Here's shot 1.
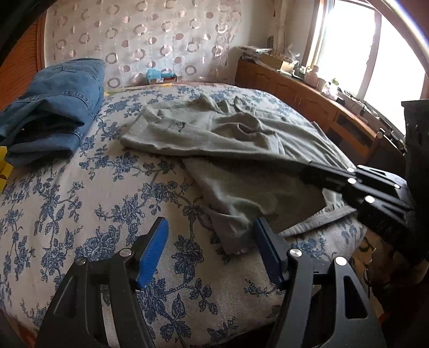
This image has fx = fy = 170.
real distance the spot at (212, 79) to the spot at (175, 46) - 630 millimeters
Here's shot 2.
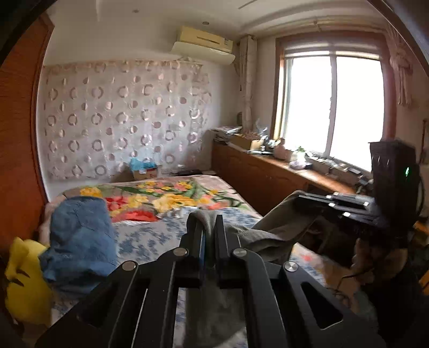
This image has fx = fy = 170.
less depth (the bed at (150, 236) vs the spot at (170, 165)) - the bed at (150, 236)
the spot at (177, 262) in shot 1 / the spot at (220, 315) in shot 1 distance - 52 millimeters
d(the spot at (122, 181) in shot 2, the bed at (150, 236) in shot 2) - 1689 millimeters
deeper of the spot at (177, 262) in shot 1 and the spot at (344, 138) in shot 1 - the spot at (344, 138) in shot 1
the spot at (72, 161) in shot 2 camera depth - 1440 millimeters
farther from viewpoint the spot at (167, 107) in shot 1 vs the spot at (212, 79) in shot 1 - the spot at (212, 79) in shot 1
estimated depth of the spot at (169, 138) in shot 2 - 1990 millimeters
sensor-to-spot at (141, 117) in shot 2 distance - 1737 millimeters
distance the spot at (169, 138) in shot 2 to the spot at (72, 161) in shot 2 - 1283 millimeters
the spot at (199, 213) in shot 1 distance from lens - 144 millimeters
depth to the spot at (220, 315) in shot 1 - 88 millimeters
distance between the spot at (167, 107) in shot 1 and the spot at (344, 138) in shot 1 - 1285 millimeters
